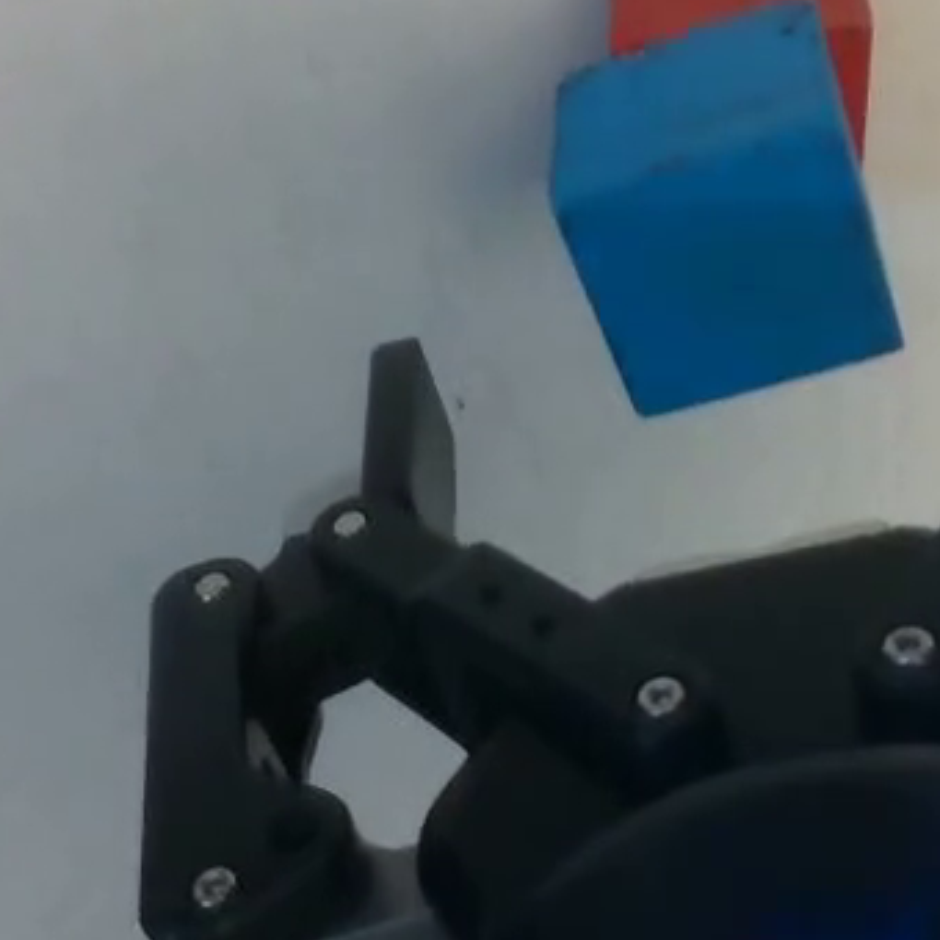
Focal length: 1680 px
Should a planner that only sees the right half of the picture be able to grasp the blue cube seen at (711, 203)?
Yes
Ignoring the half of the frame that the blue cube seen at (711, 203) is in, which half remains to look at, left or right?
Left
